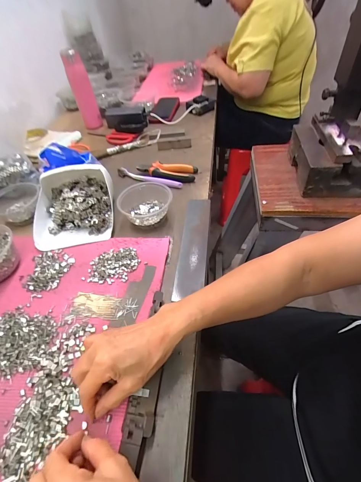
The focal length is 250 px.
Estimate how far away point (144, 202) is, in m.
0.497
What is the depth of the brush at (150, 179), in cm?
62.3
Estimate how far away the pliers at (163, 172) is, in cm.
62.6
